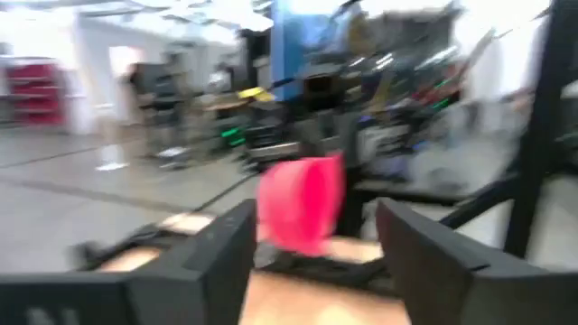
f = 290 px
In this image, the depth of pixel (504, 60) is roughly 4.54 m.
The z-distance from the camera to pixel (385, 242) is 0.10 m.
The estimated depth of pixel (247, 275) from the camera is 0.09 m.
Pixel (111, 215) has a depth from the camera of 2.73 m.
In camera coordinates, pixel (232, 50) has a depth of 5.31 m.
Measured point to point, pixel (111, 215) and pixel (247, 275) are 3.16 m apart.
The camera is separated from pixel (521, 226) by 0.41 m.
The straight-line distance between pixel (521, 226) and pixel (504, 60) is 5.41 m.
